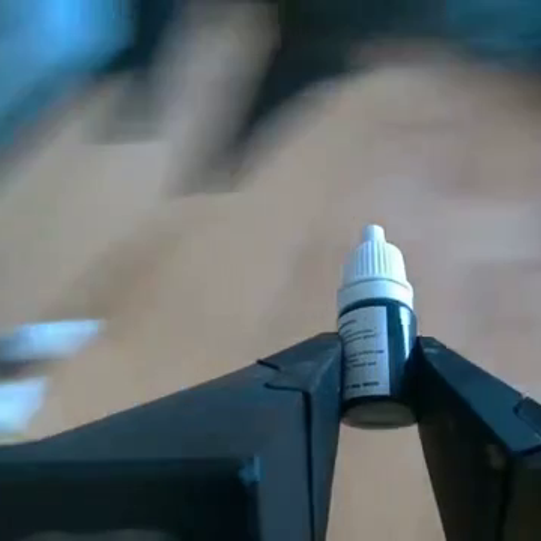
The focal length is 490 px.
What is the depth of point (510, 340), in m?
0.245
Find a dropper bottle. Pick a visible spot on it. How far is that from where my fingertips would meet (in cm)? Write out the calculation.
Where the fingertips would meet: pixel (382, 355), depth ≈ 10.9 cm
Dropper bottle: pixel (374, 298), depth ≈ 10.7 cm
Ahead = object depth − fingertip depth = 10.7 − 10.9 = -0.2 cm
Right of the fingertips ≈ -0.2 cm
Down from the fingertips ≈ -1.3 cm
Distance = √(ahead² + right² + down²) = √((-0.2)² + (-0.2)² + (-1.3)²) = 1.3 cm
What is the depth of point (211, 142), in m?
0.330
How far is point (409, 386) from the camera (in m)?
0.093
